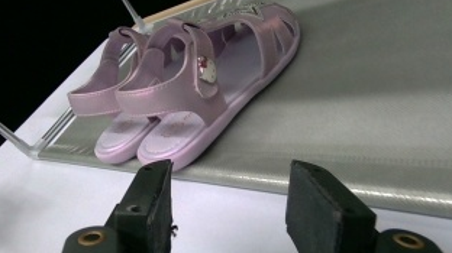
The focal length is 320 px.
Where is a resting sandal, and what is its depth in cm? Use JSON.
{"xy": [194, 88], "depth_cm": 18.4}
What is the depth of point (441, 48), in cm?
16.9
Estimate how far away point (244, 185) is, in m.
0.180
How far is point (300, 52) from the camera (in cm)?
23.7
